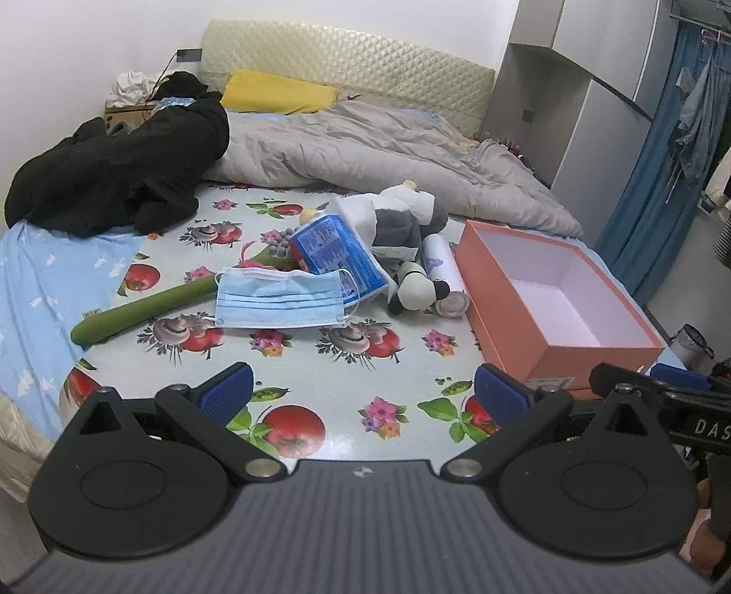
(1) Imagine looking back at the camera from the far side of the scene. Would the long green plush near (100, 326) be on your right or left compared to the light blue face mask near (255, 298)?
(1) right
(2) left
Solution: (1) right
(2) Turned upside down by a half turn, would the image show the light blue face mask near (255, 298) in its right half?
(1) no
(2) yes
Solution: (2) yes
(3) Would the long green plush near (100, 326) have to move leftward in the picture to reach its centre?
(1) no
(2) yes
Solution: (1) no
